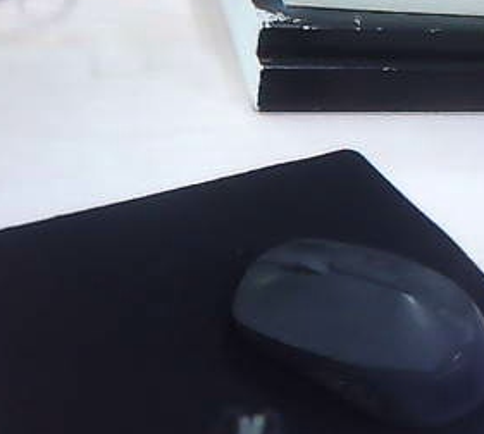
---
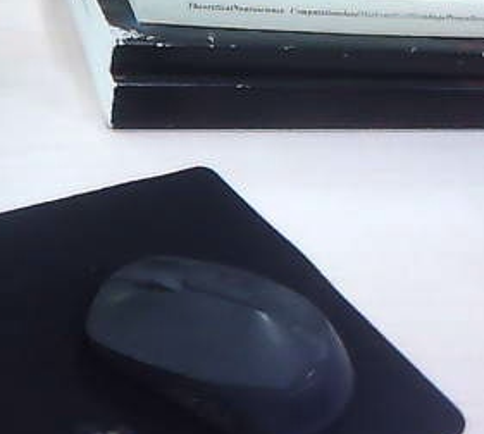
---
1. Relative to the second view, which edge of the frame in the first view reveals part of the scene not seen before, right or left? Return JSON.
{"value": "left"}
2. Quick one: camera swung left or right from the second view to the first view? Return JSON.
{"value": "left"}
